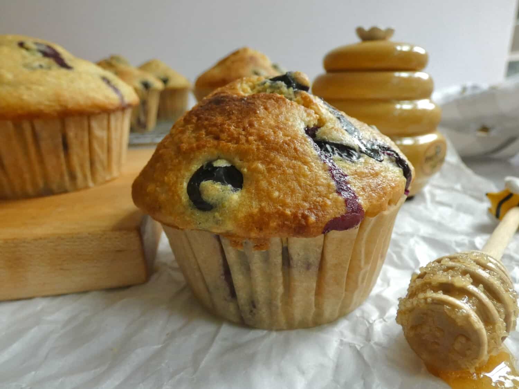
The width across the blueberry muffin at x=275, y=203 works out to 7.0 cm.
The picture puts the pleated paper muffin liner at x=285, y=274 at a depth of 15.1 cm.
The z-distance from the camera to the blueberry muffin at x=275, y=203 is 13.7 cm.
